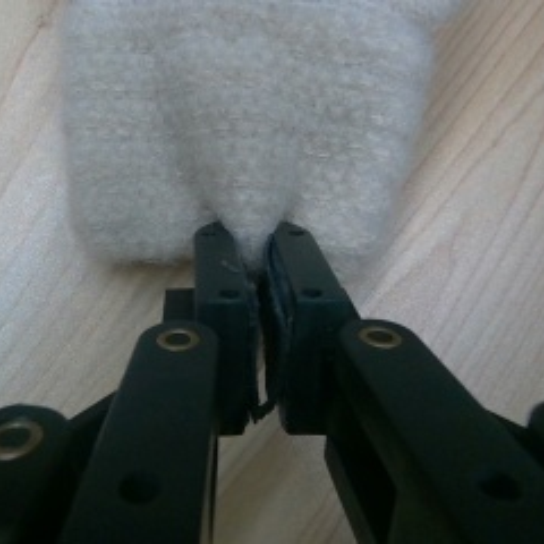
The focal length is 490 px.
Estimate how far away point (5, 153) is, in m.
0.116
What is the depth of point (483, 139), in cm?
11.9
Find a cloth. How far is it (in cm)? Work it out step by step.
Position in the image: (243, 103)
Opposite edges: (66, 138), (413, 138)
Size in pixels = 413 − 66 = 347 px
Real size ≈ 7.5 cm
Depth = focal length × real size / size in pixels = 490 × 7.5 / 347 = 10.6 cm
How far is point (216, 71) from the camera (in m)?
0.109
